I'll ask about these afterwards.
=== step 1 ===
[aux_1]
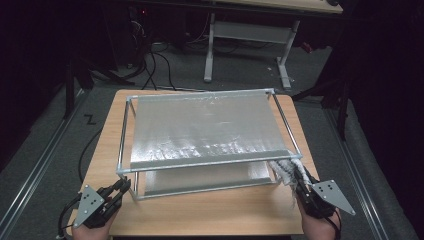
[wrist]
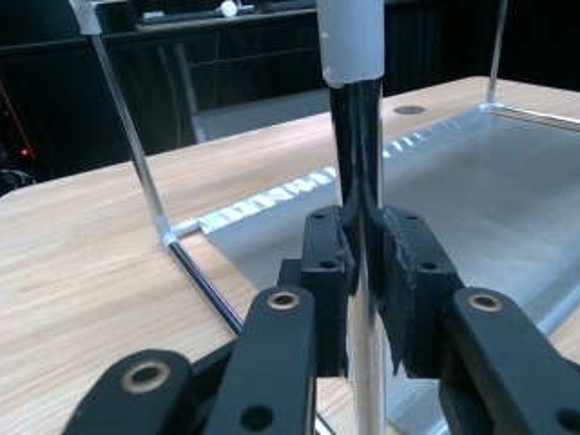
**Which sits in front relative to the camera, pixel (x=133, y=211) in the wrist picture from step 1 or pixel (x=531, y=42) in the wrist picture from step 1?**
pixel (x=133, y=211) in the wrist picture from step 1

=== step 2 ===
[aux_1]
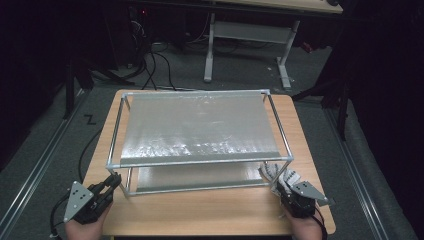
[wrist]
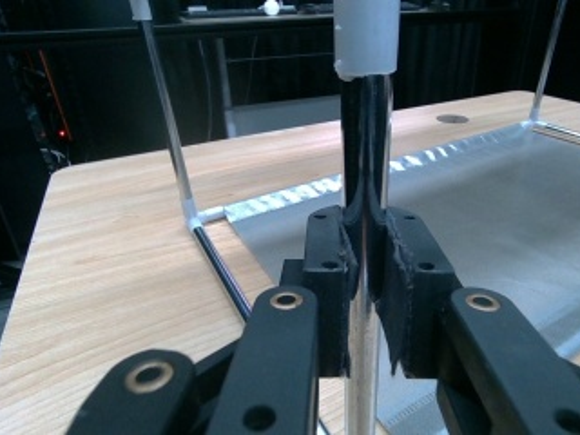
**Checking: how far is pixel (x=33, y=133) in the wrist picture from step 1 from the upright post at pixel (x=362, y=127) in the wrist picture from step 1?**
198.5 centimeters

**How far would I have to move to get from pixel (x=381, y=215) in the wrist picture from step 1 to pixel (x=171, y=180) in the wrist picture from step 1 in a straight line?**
41.1 centimeters

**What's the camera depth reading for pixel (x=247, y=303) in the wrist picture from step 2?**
26.5 centimeters

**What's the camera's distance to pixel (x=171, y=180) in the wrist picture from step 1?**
47.1 centimeters

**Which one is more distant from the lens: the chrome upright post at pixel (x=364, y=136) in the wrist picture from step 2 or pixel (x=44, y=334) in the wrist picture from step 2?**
pixel (x=44, y=334) in the wrist picture from step 2

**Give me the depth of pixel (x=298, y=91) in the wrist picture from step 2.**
190.7 centimeters

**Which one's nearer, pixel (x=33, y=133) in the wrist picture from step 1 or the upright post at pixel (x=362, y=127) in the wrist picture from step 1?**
the upright post at pixel (x=362, y=127) in the wrist picture from step 1

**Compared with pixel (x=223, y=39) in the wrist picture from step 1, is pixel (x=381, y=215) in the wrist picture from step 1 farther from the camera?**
no

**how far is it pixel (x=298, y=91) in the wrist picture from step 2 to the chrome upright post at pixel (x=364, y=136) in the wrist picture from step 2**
191.3 centimeters

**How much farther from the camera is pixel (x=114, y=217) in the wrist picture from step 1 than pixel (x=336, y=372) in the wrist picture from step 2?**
32.3 centimeters

